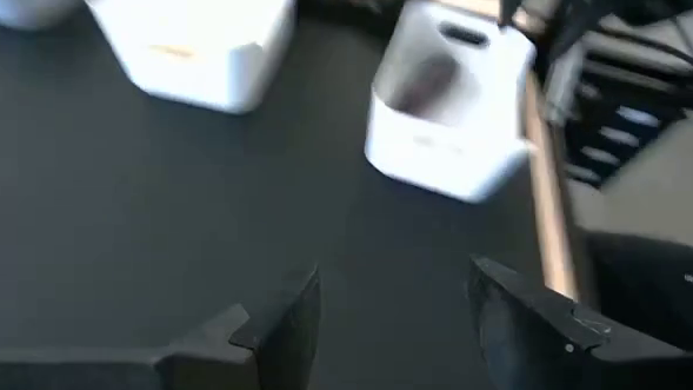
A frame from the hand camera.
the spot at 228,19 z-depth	16in
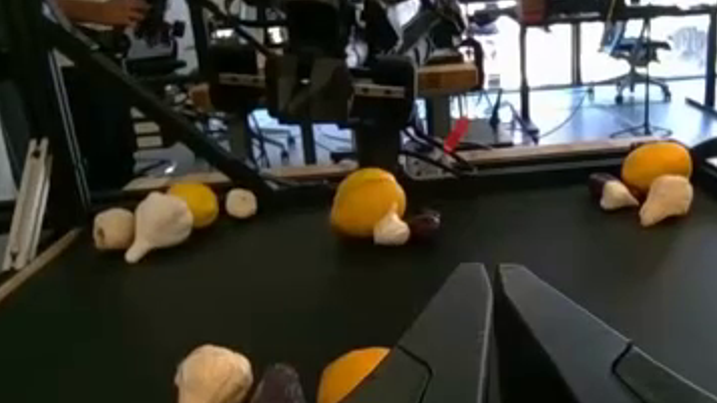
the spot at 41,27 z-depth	28in
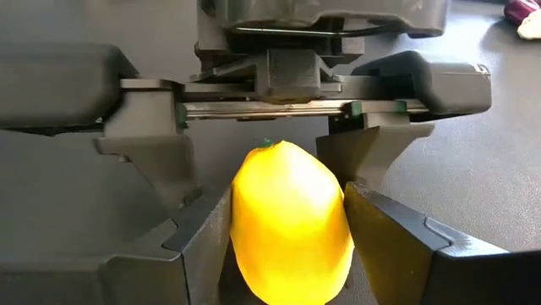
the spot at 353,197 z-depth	4in
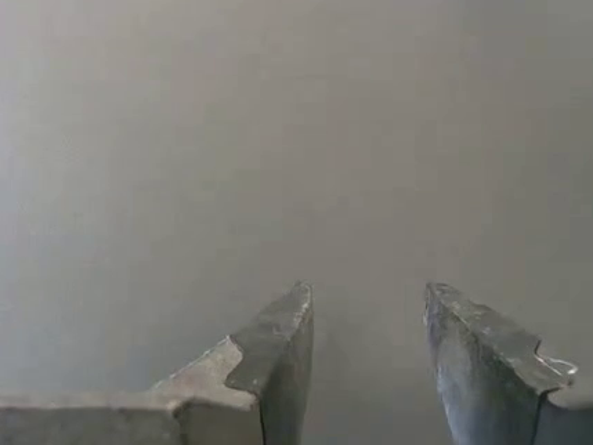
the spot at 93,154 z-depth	9in
